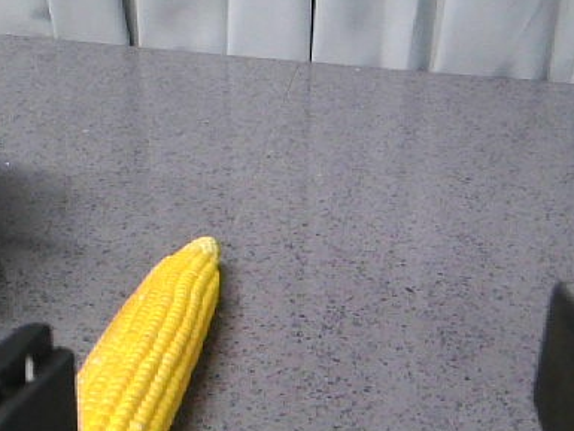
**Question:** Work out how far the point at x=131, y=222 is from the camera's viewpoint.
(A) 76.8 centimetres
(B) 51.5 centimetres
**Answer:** B

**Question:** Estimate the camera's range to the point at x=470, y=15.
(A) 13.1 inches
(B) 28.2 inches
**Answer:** B

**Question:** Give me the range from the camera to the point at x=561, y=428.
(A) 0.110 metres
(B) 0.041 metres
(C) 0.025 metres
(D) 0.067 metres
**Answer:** A

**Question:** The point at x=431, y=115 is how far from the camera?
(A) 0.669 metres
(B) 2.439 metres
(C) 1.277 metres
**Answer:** A

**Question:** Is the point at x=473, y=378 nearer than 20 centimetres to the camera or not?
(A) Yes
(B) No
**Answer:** B

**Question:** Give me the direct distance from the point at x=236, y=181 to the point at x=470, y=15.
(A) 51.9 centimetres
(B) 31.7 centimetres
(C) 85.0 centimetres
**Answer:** B

